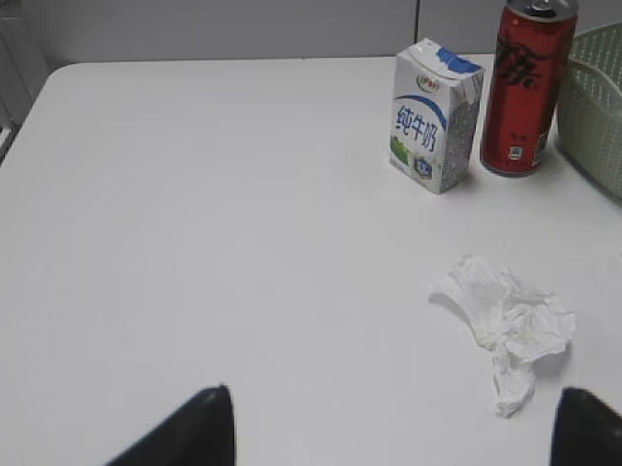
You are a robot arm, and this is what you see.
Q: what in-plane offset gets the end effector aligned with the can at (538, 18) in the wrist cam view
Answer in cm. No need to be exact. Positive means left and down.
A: [-11, -9]
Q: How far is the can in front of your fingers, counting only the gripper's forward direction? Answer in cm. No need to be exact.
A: 39
